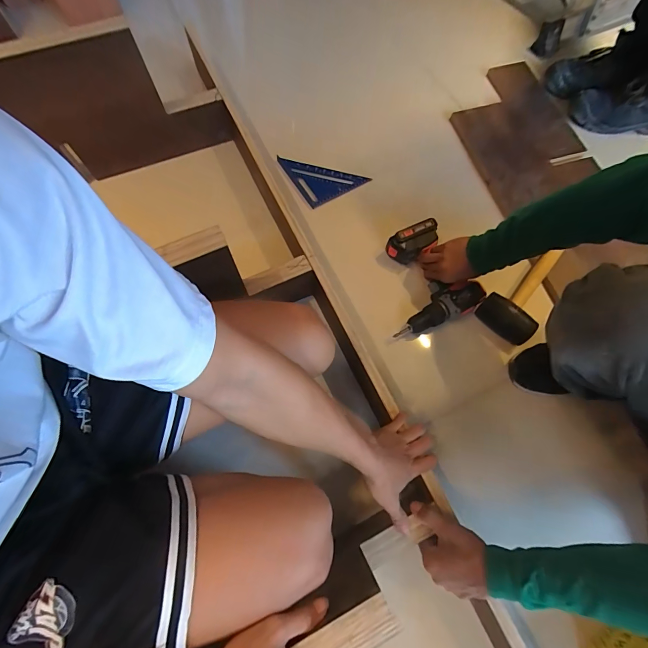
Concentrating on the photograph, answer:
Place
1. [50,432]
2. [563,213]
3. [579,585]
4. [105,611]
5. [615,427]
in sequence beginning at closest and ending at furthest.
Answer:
1. [105,611]
2. [50,432]
3. [579,585]
4. [563,213]
5. [615,427]

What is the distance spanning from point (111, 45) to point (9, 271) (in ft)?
2.535

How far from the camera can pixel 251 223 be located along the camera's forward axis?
85.5cm

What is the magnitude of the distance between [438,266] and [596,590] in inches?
21.09

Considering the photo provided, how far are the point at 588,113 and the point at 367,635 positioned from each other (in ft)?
3.890

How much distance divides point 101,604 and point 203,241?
41.4 cm

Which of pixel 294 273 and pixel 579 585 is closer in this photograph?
pixel 579 585

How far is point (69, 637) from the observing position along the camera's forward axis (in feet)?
0.967

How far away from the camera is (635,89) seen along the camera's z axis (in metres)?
0.826

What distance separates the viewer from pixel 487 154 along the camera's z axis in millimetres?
878

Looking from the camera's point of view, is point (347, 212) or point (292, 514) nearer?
point (292, 514)

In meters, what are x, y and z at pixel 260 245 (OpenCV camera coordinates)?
(-0.152, -0.189, 0.846)

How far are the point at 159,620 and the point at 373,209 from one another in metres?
0.823

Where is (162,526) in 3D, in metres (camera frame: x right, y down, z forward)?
(-0.156, 0.196, 0.339)

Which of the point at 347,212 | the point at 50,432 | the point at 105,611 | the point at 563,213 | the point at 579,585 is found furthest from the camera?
the point at 347,212

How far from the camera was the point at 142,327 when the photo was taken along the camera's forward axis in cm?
24.2

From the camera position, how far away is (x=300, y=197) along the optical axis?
0.883 meters

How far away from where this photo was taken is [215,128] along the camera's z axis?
2.804ft

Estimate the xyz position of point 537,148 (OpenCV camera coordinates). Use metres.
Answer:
(0.535, -0.440, 0.877)

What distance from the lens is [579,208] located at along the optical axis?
486 mm

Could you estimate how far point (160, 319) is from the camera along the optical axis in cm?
24.8

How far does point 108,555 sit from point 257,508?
136 millimetres

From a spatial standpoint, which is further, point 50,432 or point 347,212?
point 347,212
